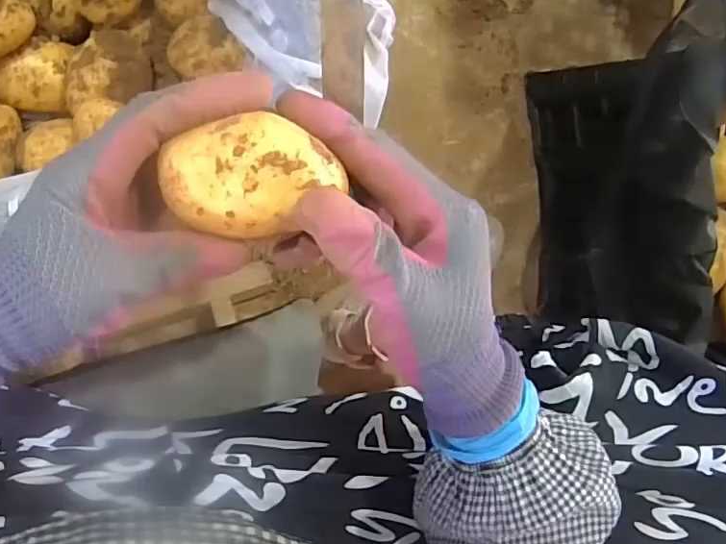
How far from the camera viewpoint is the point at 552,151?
72.1 cm

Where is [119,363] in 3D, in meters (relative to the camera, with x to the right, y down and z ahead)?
(-0.188, 0.072, 0.430)

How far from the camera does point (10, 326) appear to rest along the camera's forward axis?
193 millimetres

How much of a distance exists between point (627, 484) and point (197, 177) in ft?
1.01

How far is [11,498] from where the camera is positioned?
27.0cm

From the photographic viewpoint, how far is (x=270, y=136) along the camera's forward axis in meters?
0.21

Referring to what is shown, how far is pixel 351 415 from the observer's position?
0.42 m

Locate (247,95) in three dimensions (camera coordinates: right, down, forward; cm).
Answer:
(-4.1, -6.6, 21.1)

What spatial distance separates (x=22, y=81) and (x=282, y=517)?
42.4cm

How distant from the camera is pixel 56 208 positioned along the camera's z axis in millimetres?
196

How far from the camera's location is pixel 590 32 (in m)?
0.77

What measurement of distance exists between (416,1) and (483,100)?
0.464 ft

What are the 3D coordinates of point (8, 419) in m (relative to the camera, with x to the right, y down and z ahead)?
(-0.215, 0.093, 0.311)

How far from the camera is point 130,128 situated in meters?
0.20

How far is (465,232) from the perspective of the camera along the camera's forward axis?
24.2cm

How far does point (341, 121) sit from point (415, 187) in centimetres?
4.3
